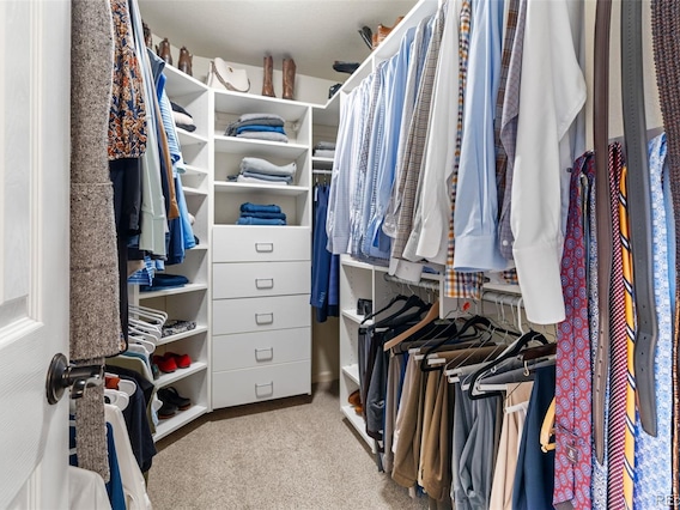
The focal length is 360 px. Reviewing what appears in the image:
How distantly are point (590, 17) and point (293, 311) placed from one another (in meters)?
2.01

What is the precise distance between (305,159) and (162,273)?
1151 millimetres

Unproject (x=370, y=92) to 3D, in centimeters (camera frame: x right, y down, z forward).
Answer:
(12, -63, 139)

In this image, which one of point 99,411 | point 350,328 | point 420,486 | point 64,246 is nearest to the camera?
point 64,246

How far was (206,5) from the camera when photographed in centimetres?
194

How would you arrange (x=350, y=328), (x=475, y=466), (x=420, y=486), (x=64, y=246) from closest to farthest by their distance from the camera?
(x=64, y=246), (x=475, y=466), (x=420, y=486), (x=350, y=328)

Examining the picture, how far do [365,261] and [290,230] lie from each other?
3.26 ft

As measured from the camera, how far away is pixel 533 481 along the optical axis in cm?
78

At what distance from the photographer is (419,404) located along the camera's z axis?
3.90 feet

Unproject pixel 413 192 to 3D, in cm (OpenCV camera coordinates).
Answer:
(20, -17, 94)

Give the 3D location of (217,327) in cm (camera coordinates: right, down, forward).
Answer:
(-73, 43, 217)

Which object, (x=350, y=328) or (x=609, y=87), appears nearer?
(x=609, y=87)

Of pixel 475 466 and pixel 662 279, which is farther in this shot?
pixel 475 466

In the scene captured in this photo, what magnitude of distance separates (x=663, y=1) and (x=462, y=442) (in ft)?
3.47

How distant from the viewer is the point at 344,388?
2131mm

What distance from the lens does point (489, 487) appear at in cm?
96

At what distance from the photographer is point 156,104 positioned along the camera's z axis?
109cm

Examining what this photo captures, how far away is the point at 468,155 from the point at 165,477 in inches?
73.0

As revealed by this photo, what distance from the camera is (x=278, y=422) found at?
2146mm

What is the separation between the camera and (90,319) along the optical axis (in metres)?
0.60

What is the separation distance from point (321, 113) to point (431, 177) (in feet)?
6.19

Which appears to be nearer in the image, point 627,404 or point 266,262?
point 627,404

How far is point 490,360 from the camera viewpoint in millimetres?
1081
